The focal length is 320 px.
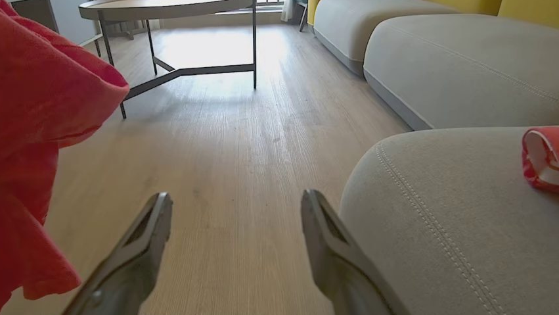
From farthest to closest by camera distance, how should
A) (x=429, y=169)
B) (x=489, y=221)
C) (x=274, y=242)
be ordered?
(x=274, y=242) > (x=429, y=169) > (x=489, y=221)

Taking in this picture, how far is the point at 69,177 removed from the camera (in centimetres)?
100.4

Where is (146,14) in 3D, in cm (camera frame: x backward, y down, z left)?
(-116.1, -55.0, 50.7)

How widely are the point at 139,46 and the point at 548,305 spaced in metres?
2.893

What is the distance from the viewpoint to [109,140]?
1.220m

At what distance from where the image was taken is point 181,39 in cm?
284.1

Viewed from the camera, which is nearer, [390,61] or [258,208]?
[258,208]

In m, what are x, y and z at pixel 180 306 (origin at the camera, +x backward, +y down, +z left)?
(-0.638, 0.301, 0.199)

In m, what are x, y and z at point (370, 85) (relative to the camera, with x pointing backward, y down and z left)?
(-1.592, -0.343, -0.423)

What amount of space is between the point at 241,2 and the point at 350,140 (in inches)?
28.17

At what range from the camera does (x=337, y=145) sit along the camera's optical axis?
1.191 metres

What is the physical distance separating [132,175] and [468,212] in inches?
37.19

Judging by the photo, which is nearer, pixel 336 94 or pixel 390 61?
pixel 390 61

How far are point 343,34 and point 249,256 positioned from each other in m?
1.485

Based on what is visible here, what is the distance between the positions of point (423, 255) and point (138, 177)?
89.4 cm

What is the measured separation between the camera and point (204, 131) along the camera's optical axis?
1.281m

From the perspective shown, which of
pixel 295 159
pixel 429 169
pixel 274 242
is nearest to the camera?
pixel 429 169

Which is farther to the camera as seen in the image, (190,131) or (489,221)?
(190,131)

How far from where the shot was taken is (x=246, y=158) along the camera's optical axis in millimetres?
1117

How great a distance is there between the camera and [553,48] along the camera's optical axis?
0.892m

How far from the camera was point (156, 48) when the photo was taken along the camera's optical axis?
8.187 ft

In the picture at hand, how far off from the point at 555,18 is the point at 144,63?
2.130 metres

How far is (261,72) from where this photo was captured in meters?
1.919
